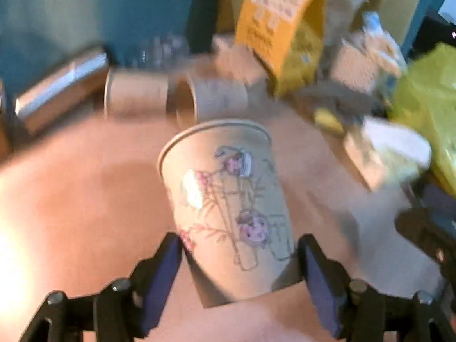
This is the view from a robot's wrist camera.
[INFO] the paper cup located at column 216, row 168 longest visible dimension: 86 mm
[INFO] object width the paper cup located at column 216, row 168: 56 mm
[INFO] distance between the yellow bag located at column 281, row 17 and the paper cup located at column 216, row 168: 311 mm
